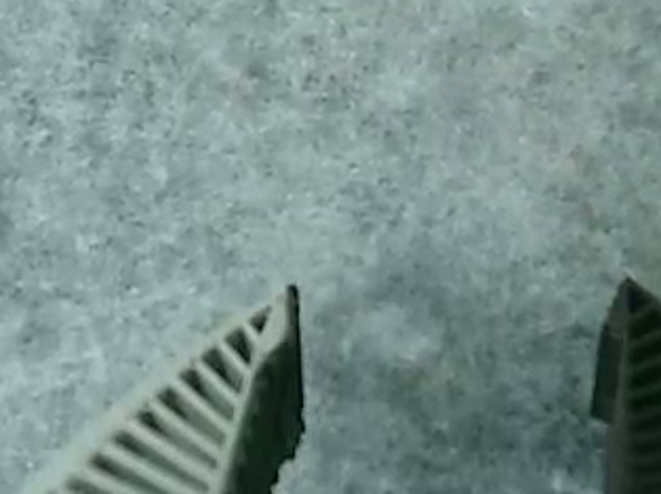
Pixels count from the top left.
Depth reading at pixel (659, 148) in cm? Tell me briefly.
Somewhere near 11.3 centimeters.

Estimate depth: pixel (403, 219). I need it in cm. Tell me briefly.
Approximately 11.4 centimeters.

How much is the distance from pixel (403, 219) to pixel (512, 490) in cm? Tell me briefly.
Close to 3.4 centimeters.

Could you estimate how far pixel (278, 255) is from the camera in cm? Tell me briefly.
Close to 11.4 centimeters.

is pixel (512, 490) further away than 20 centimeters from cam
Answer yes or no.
No

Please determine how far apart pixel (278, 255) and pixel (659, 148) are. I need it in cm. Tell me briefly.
Straight line: 4.7 centimeters.

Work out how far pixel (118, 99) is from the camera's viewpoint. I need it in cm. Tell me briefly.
Depth: 11.6 centimeters.

